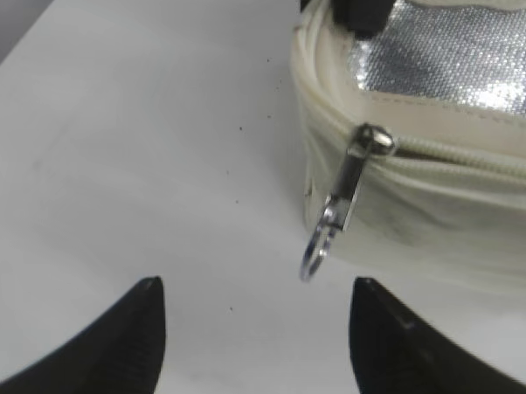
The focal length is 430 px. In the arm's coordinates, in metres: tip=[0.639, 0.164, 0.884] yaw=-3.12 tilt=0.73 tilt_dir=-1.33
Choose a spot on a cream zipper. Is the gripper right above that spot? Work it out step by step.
Cream zipper: pixel (456, 155)
Going straight down, the gripper lands at: (294, 330)
Gap right in the image: about 0.056 m
Gap up in the image: about 0.041 m
Image right, in the arm's axes = (cos(yaw), sin(yaw)) = (cos(-3.12), sin(-3.12)) = (-1.000, -0.022)
Image up, in the arm's axes = (-sin(yaw), cos(yaw)) = (0.022, -1.000)
Move = gap right * image right + gap up * image up = 0.056 * (-1.000, -0.022) + 0.041 * (0.022, -1.000) = (-0.055, -0.042) m
Target = tip + move = (0.639, 0.164) + (-0.055, -0.042) = (0.584, 0.122) m
Length of the move = sqrt((-0.055)^2 + (-0.042)^2) = 0.069 m
Lined up (within 0.02 m)? 0.069 >= 0.02, so no
